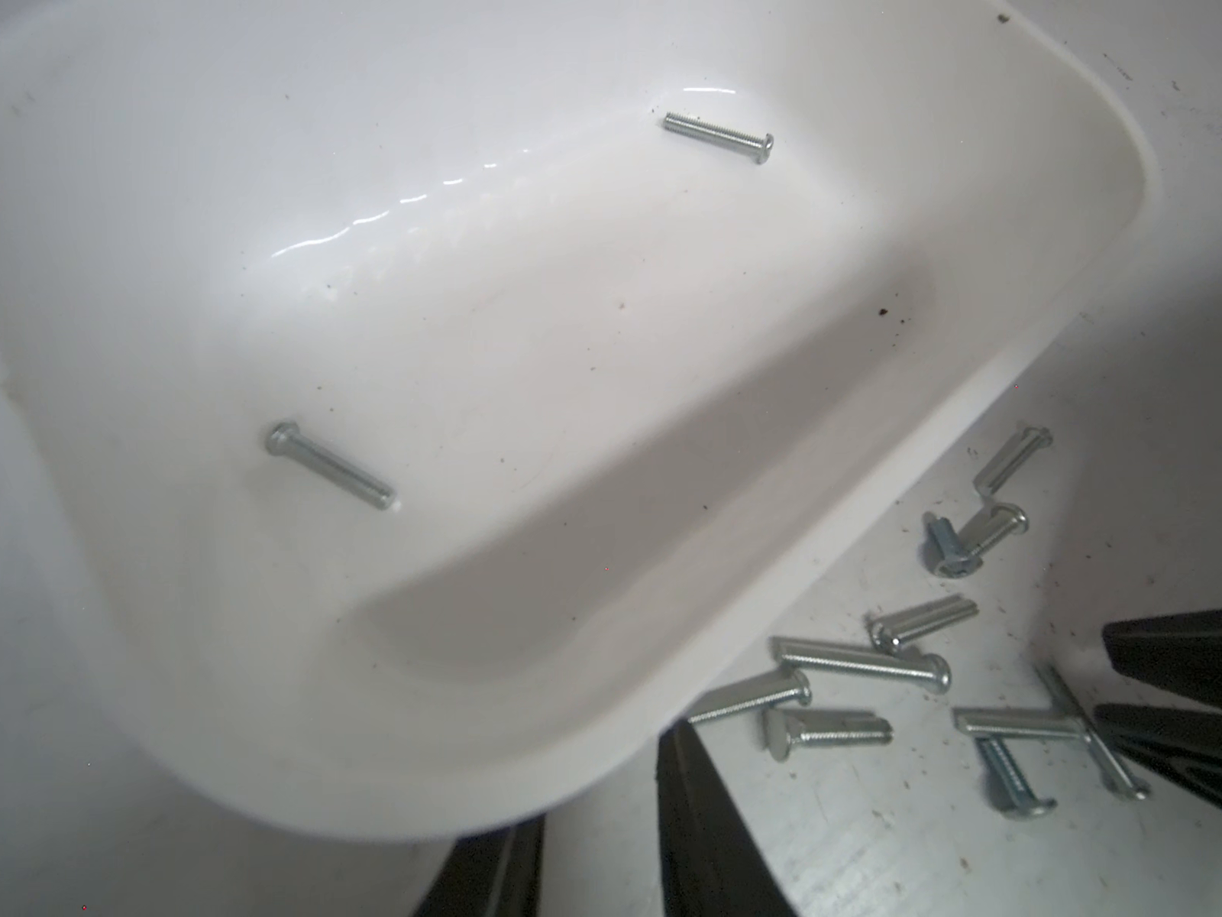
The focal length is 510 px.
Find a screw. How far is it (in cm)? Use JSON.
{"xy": [688, 125], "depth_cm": 20.2}
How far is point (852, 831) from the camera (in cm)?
12.1
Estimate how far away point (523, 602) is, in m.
0.13
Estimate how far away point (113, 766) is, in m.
0.11
